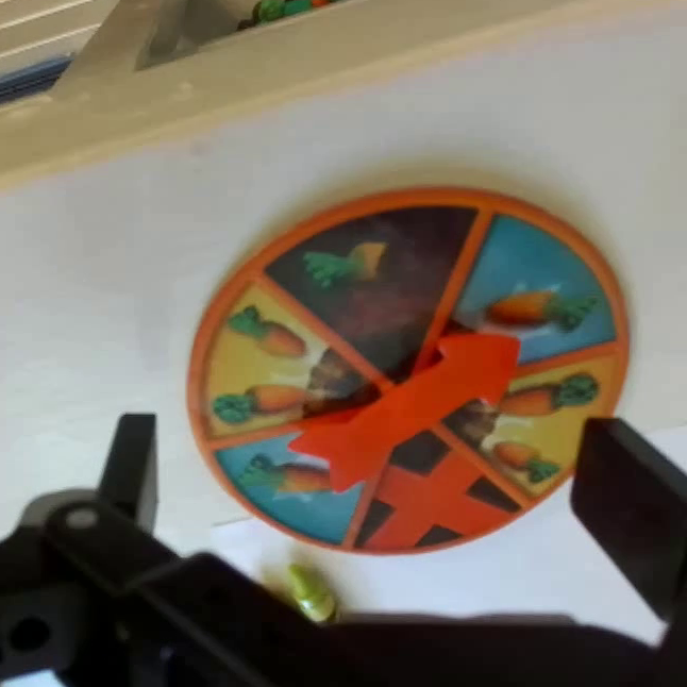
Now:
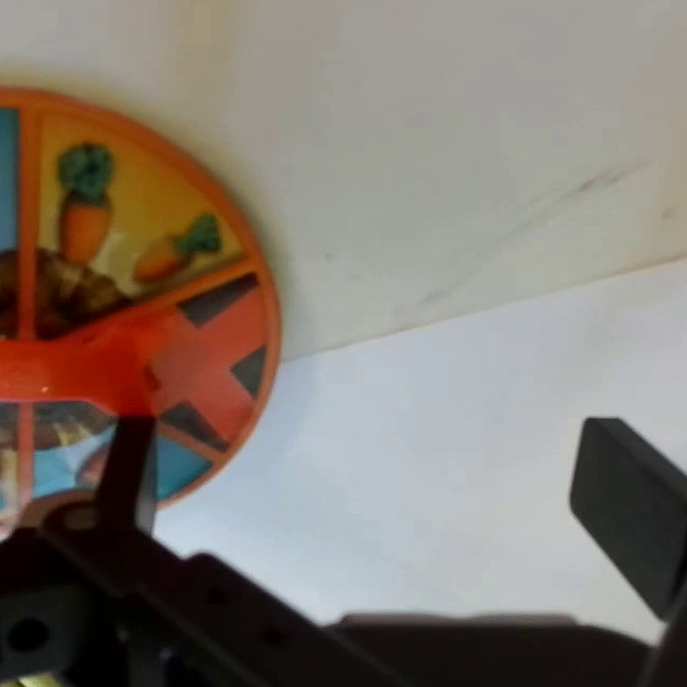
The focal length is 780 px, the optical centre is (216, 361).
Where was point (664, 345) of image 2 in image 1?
out of view
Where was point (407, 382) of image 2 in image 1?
out of view
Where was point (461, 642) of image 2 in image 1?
on the gripper
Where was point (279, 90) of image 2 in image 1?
out of view
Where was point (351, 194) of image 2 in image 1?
out of view
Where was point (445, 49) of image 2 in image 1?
out of view
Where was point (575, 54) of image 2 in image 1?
out of view
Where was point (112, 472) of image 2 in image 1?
on the gripper
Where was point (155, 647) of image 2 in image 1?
on the gripper
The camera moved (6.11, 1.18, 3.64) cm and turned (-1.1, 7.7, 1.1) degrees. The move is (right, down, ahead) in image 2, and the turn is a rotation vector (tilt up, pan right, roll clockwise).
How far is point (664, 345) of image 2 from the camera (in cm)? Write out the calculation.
Match in image 1: out of view, so can't triangulate
Estimated depth ≈ 17.0 cm
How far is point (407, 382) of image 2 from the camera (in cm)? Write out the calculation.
Match in image 1: out of view, so can't triangulate
Estimated depth ≈ 16.7 cm
